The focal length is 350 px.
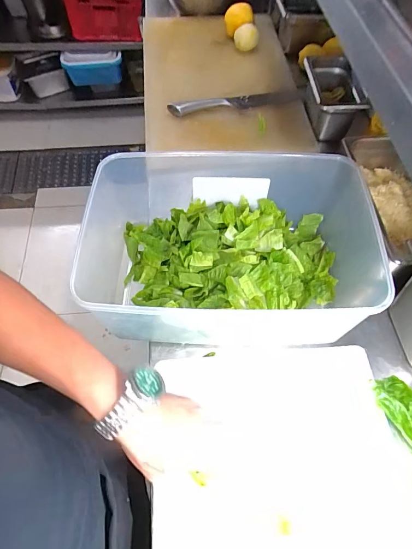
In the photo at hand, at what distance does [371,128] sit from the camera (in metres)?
0.627

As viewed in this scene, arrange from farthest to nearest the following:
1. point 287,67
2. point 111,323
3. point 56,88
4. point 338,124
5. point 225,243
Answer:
point 56,88, point 287,67, point 338,124, point 225,243, point 111,323

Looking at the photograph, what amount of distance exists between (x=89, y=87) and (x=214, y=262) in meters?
1.874

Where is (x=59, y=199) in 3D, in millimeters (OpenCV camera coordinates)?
(-759, -389, 1793)

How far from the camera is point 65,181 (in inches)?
75.39

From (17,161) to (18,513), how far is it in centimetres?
215.2

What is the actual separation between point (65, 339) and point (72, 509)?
0.474 feet

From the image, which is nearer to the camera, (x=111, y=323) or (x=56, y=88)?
(x=111, y=323)

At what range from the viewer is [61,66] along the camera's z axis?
184.9 centimetres

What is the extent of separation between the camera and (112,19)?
1.618 metres

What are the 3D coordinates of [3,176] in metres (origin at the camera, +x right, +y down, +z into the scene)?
(-1.158, -0.559, 1.976)

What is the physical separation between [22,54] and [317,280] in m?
2.080

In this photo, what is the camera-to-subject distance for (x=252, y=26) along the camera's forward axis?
32.18 inches

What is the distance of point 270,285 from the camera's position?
513 mm

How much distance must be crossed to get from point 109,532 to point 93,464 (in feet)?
0.207

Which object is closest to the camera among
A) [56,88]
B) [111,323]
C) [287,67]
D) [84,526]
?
[84,526]

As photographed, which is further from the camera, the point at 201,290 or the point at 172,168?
the point at 172,168

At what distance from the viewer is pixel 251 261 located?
0.520m

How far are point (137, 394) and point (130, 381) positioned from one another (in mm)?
15

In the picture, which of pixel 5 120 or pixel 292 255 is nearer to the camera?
pixel 292 255

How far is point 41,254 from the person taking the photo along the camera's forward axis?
5.736ft

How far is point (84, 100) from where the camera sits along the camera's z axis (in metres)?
2.003

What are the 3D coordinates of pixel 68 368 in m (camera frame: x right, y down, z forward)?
(-0.131, 0.089, 0.330)
